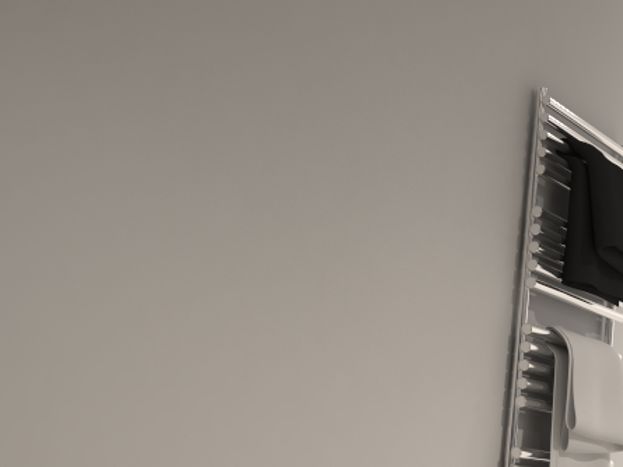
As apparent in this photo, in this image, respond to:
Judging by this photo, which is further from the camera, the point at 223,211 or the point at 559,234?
the point at 559,234

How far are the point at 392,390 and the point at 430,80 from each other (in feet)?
1.75

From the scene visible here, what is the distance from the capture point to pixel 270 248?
1.75 metres

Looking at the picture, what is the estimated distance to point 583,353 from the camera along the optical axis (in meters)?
2.46

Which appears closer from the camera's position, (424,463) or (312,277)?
(312,277)

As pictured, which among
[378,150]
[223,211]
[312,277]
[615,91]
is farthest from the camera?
[615,91]

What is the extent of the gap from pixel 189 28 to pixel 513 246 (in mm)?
988

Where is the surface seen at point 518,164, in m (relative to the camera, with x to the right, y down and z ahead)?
(0.40, -0.13, 2.41)

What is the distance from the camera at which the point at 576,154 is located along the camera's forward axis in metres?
2.53

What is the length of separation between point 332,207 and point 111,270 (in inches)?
19.0

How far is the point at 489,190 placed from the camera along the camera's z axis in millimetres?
2307

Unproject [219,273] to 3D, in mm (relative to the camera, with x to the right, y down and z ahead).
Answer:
(-124, 54, 1660)

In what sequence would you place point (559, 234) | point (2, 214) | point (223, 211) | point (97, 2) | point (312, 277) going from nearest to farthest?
point (2, 214) → point (97, 2) → point (223, 211) → point (312, 277) → point (559, 234)

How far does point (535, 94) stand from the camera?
247cm

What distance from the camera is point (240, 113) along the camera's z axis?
170cm

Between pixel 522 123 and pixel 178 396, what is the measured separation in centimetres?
111

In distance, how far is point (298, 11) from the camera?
5.96 ft

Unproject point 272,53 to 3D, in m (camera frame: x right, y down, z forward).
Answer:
(-0.06, -0.25, 1.76)

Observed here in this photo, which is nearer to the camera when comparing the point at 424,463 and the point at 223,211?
the point at 223,211

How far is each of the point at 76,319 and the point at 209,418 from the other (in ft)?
0.92

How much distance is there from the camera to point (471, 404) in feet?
7.36

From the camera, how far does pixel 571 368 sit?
2410 millimetres

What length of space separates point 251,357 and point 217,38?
44cm
